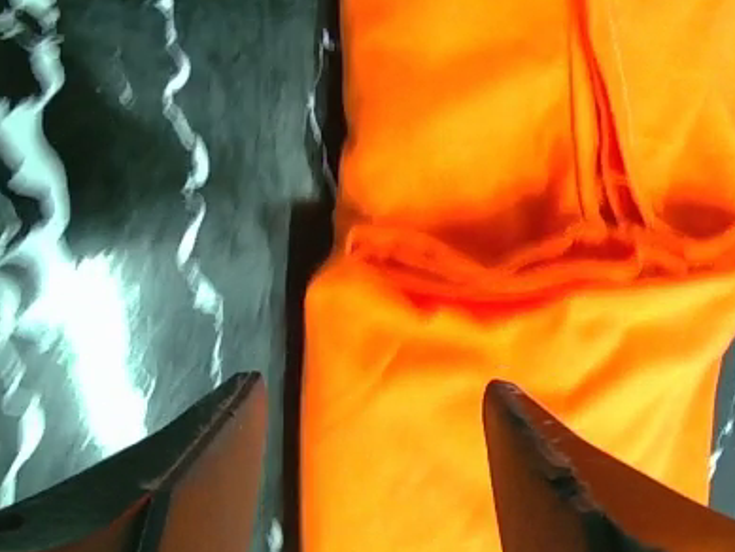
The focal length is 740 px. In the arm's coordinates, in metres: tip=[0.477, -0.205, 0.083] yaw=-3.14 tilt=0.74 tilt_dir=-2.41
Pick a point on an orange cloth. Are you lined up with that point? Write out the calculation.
Orange cloth: pixel (567, 8)
Spot straight below the gripper: (232, 285)
Error right in the picture ≈ 0.098 m
Error up in the picture ≈ 0.073 m
Picture right, in the arm's axes = (cos(yaw), sin(yaw)) = (cos(-3.14), sin(-3.14)) = (-1.000, -0.002)
Picture up, in the arm's axes = (-sin(yaw), cos(yaw)) = (0.002, -1.000)
Move = error right · picture right + error up · picture up = 0.098 · (-1.000, -0.002) + 0.073 · (0.002, -1.000) = (-0.098, -0.073) m
New position = tip + move = (0.477, -0.205) + (-0.098, -0.073) = (0.379, -0.278) m
Distance to move = √((-0.098)² + (-0.073)²) = 0.122 m
Lined up (within 0.02 m)? 0.122 ≥ 0.02, so no
